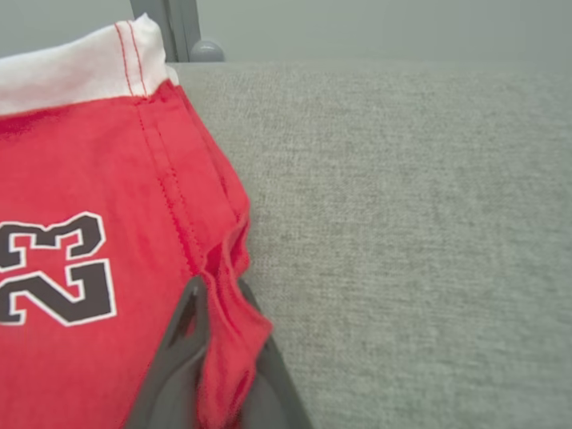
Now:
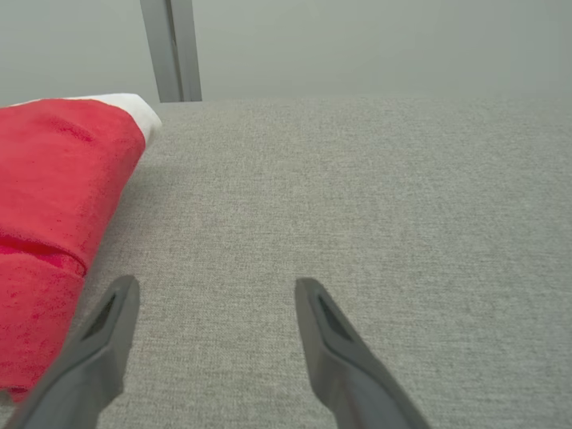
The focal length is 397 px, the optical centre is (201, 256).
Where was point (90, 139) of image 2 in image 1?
moved
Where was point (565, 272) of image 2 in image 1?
out of view
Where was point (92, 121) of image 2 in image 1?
moved
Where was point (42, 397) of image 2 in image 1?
on the gripper
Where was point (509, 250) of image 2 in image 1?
out of view
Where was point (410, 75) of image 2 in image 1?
[530, 2]
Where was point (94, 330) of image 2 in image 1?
on the gripper
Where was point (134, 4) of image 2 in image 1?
out of view
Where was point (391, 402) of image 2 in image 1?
on the gripper
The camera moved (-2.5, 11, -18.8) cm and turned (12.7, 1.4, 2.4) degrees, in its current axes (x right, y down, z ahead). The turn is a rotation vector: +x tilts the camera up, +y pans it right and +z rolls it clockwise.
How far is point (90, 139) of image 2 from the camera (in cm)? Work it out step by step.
In image 1: it moved, so can't triangulate
Depth ≈ 20.3 cm
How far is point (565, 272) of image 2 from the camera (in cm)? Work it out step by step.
In image 1: out of view, so can't triangulate
Depth ≈ 17.7 cm
